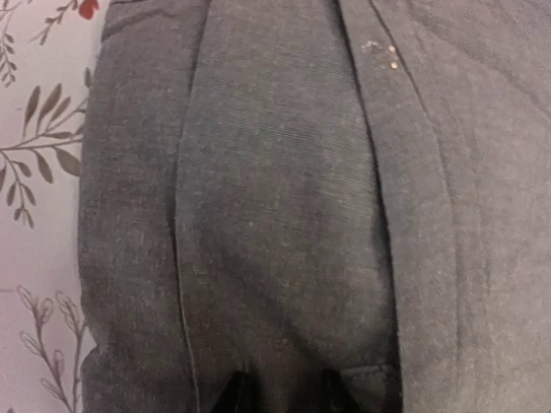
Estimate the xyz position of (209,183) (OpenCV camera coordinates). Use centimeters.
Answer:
(-1.8, -0.6, 9.4)

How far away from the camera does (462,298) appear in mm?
87

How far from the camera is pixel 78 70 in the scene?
9.6 cm

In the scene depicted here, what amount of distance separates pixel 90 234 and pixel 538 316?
14.3 cm

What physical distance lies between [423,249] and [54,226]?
11.1cm

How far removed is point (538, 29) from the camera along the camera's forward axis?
0.297ft

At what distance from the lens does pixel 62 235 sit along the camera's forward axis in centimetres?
9.4

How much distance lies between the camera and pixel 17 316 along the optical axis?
9.3 centimetres

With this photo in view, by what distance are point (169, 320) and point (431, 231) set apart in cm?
7.7

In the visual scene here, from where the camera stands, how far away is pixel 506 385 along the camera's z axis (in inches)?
3.36

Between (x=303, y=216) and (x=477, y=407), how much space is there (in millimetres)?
84

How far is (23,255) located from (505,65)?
0.563ft

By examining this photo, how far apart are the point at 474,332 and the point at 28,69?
0.169 m

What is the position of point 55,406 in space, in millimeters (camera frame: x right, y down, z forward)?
(-80, 71, 92)

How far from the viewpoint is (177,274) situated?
0.306 feet

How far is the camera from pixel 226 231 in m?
0.094

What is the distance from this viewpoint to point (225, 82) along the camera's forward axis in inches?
3.75

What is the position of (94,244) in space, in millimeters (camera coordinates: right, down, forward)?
(-53, 11, 92)
